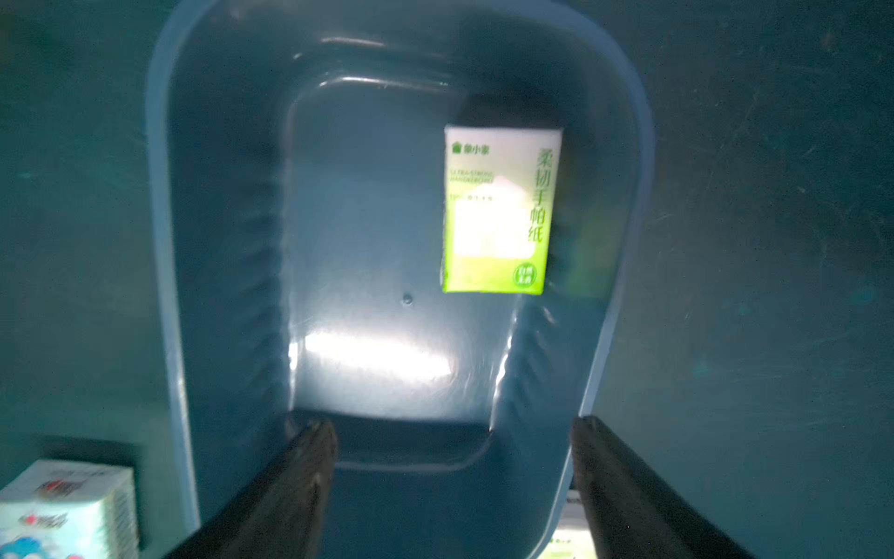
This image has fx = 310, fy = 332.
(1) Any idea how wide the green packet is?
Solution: About 5.1 centimeters.
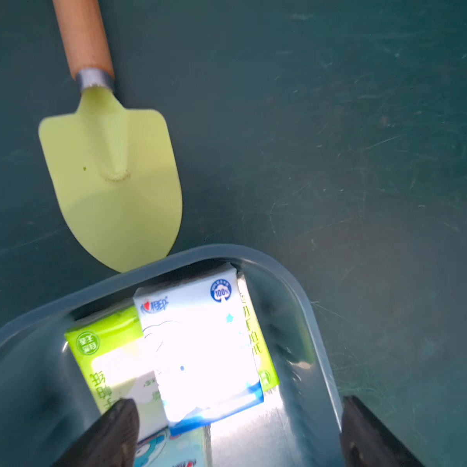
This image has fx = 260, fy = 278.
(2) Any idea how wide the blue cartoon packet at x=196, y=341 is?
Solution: About 5.0 centimeters.
